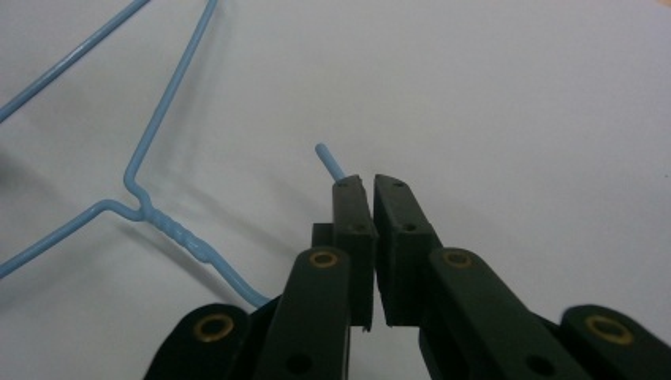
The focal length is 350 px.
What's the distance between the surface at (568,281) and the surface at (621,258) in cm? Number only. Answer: 2.8
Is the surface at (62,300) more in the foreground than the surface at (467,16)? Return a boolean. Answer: True
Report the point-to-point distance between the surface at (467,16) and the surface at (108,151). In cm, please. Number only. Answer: 21.5
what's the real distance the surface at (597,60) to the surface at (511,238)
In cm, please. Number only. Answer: 12.8
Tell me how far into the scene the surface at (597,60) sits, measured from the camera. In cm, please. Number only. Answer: 19.7
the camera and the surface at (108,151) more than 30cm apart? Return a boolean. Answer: False
